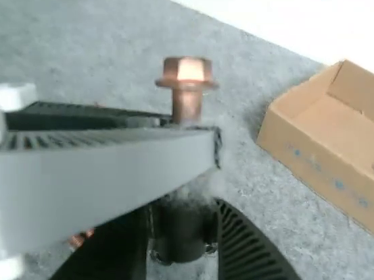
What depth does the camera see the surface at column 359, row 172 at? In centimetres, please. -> 23.8 cm
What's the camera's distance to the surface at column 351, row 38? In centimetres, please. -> 41.3 cm
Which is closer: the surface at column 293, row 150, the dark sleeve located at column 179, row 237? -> the dark sleeve located at column 179, row 237
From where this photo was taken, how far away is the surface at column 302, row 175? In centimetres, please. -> 28.4 cm
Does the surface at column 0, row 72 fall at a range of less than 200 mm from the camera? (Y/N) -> N
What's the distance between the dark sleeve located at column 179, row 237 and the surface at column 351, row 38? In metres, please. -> 0.416 m
